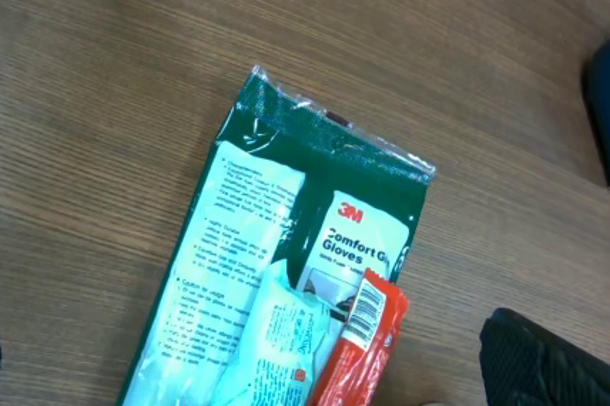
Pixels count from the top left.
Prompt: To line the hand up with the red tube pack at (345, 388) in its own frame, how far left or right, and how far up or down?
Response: 49 millimeters to the right and 112 millimeters down

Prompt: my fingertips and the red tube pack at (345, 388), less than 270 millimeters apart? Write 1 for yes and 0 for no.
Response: 1

